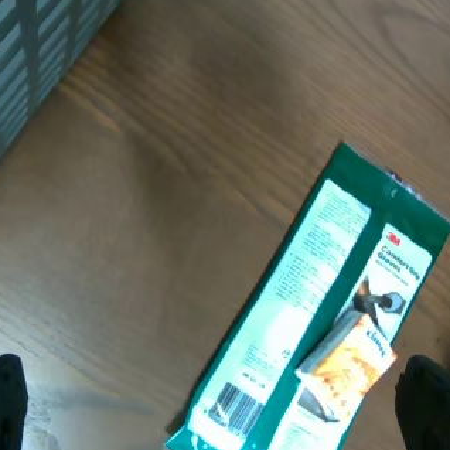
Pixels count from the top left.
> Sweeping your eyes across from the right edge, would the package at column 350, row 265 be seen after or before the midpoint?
before
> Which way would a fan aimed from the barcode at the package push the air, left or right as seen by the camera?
right
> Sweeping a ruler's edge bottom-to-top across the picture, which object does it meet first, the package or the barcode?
the barcode
